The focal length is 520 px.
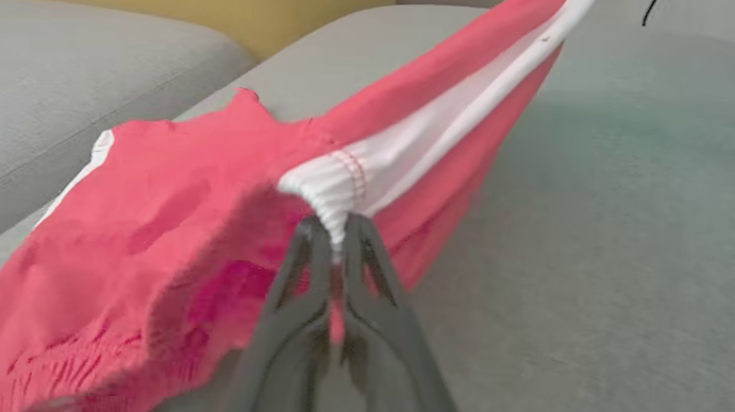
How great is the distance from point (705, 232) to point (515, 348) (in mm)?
147

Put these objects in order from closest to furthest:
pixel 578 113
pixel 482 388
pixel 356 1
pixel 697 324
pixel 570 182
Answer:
pixel 482 388 → pixel 697 324 → pixel 570 182 → pixel 578 113 → pixel 356 1

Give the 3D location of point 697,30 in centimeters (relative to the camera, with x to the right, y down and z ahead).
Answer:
(61.4, -32.9, 98.2)

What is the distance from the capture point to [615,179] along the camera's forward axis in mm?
326

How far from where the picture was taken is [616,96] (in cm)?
41.0

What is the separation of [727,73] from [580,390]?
1.243ft

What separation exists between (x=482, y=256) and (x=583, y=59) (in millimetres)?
281

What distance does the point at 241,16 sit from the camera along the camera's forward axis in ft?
2.37

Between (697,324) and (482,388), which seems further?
(697,324)

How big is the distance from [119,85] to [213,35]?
0.573 ft

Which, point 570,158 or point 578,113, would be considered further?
point 578,113

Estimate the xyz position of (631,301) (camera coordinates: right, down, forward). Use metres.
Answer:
(0.125, 0.045, 0.254)

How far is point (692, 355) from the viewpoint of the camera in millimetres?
234

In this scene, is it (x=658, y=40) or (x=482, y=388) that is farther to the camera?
(x=658, y=40)

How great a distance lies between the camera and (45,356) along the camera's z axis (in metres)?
0.18

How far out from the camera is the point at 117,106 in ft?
1.78

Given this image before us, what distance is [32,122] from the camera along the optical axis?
1.620ft

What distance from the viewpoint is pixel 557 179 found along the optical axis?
1.064 feet

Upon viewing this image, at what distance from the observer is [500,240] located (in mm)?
283

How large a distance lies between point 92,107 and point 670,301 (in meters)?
0.54

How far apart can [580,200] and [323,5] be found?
543 millimetres

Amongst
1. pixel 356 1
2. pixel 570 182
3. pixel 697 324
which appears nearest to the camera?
pixel 697 324

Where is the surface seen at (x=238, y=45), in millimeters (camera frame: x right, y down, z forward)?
(-182, -228, 717)
